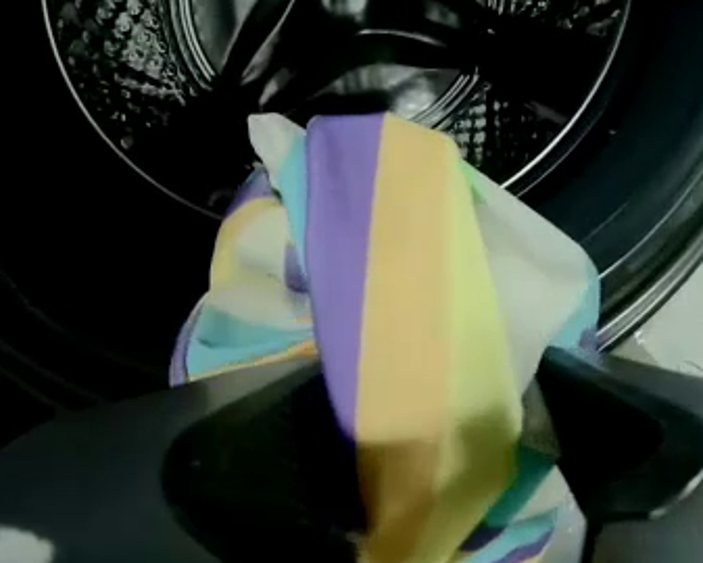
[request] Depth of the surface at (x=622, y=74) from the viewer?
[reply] 11.3cm
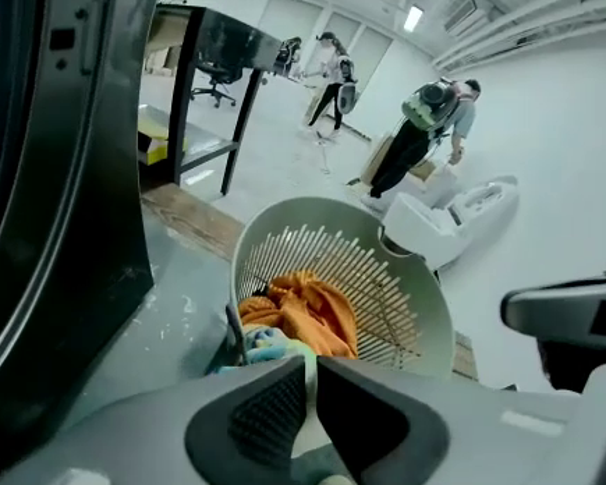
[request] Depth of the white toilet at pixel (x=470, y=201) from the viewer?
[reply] 127.9cm
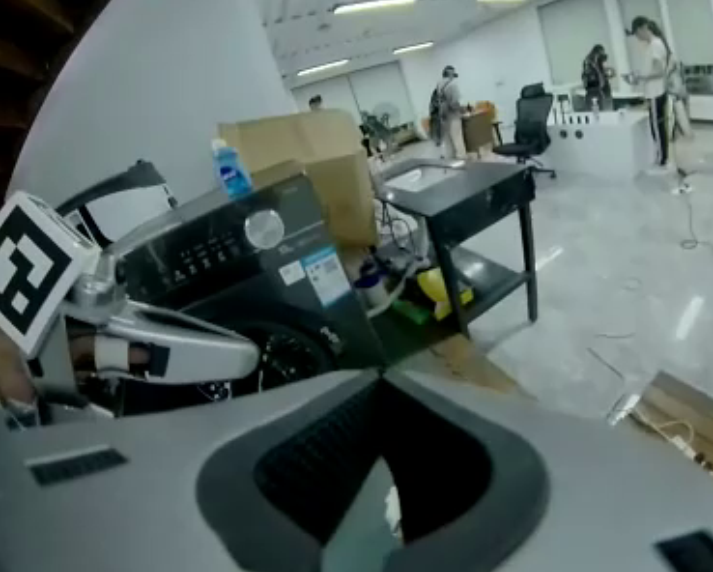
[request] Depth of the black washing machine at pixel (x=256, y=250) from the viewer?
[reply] 48.1cm
